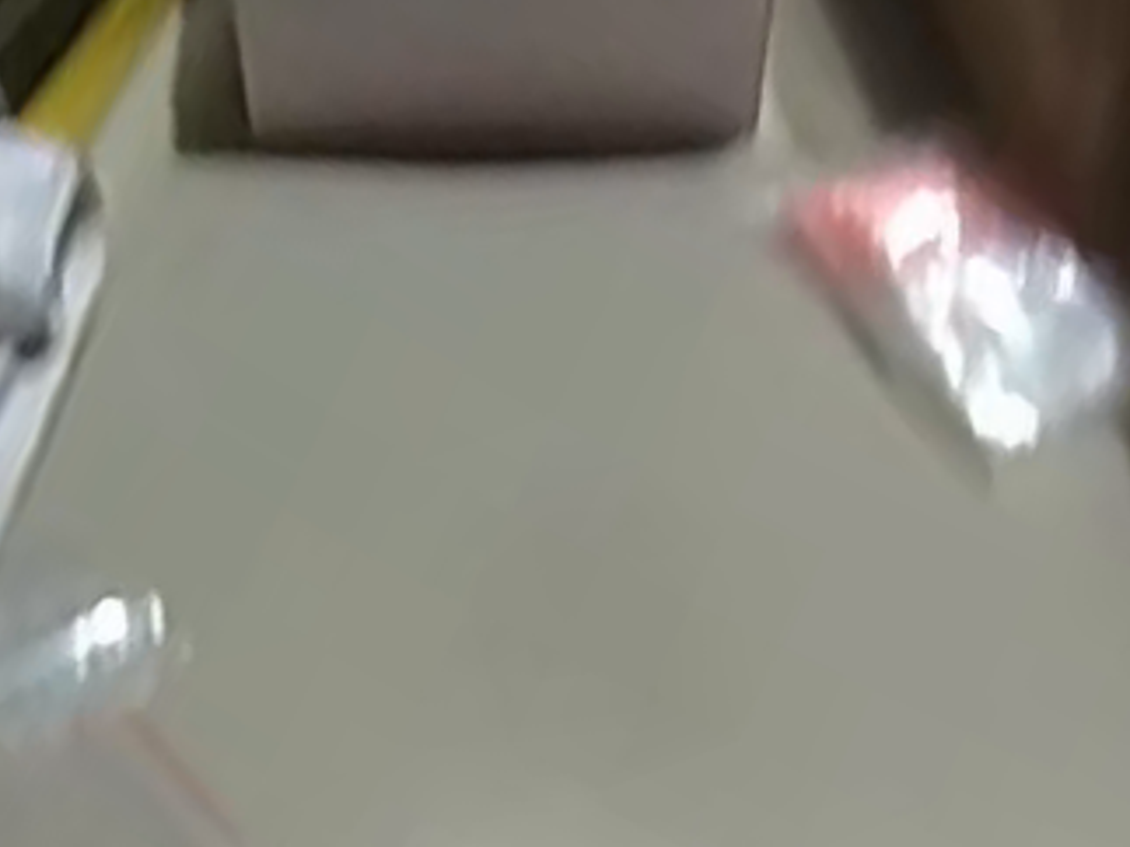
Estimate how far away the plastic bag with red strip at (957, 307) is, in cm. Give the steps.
Edge pixels: (837, 173), (1091, 425)
Real size ≈ 9.4 cm
Size in the image = √((1091 − 837)² + (425 − 173)²) = 358 px
Focal length ≈ 1990 px
Distance = focal length × real size / size in the image = 1990 × 9.4 / 358 = 52.3 cm
